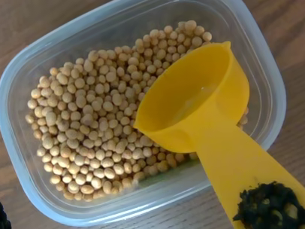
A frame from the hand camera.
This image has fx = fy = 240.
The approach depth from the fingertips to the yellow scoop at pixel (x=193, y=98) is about 2.5 in.
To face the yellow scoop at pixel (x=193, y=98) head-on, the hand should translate 1.6 in to the right and 1.2 in up.
